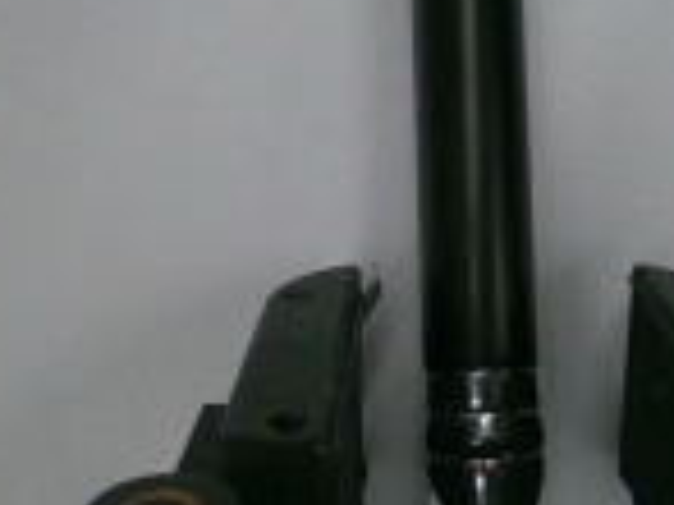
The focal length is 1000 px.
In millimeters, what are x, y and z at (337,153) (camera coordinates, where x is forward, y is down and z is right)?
(113, -11, 0)

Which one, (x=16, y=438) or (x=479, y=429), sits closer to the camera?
(x=479, y=429)

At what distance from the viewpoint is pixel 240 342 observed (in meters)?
0.112

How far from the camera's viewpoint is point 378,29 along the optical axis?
0.373ft

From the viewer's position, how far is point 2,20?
0.116 meters

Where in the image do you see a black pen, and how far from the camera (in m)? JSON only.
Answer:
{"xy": [469, 89], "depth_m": 0.089}

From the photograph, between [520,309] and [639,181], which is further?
[639,181]

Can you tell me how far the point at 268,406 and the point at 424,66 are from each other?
3.6 centimetres

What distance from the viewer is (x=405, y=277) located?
109 millimetres

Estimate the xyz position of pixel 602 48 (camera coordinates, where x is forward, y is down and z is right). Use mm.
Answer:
(112, -23, 30)

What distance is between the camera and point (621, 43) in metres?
0.112

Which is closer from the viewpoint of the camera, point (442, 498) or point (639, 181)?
point (442, 498)

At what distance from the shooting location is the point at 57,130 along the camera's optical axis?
11.5 cm

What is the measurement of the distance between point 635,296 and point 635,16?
3.8cm

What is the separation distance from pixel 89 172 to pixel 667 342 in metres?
0.066

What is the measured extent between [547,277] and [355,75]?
0.031 metres

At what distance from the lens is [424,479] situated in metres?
0.094

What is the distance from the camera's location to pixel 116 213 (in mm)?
114
